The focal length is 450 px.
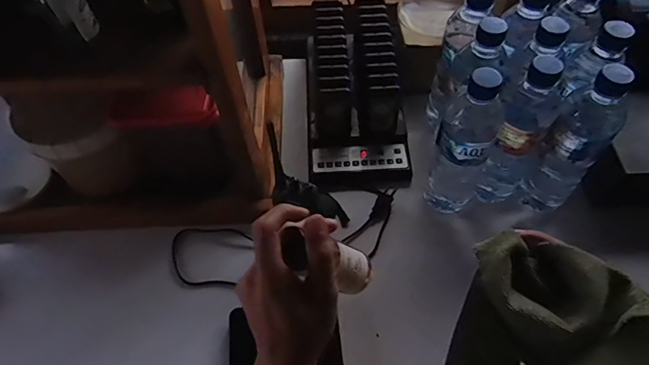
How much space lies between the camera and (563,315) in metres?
0.336

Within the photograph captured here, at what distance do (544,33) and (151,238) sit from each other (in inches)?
21.53

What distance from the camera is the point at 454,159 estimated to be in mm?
511

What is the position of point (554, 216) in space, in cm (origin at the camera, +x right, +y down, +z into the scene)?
(32.0, 4.8, 62.2)

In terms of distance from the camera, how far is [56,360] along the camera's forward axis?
558mm

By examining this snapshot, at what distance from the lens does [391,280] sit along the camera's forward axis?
58.1cm

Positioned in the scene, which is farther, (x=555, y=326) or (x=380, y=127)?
(x=380, y=127)

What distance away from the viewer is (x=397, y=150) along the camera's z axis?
2.147 ft

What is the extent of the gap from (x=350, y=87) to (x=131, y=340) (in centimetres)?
42.5

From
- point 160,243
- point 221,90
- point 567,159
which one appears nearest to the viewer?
point 221,90

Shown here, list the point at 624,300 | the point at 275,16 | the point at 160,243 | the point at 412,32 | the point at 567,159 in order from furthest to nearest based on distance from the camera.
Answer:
the point at 275,16 > the point at 412,32 > the point at 160,243 > the point at 567,159 > the point at 624,300

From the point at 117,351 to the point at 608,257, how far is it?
0.649 metres

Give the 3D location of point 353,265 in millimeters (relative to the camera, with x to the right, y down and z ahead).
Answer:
(24, 68, 362)

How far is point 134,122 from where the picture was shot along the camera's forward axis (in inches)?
19.91

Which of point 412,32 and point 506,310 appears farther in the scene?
point 412,32

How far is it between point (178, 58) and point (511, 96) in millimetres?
392

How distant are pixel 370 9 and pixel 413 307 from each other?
448 mm

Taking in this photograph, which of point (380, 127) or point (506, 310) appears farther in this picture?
point (380, 127)

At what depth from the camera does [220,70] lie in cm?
41.2

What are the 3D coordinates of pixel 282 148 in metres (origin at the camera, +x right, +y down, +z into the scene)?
(-0.066, -0.054, 0.699)

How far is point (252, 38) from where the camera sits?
626mm

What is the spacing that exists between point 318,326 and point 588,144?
0.364m

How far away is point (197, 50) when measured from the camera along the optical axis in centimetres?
39.7
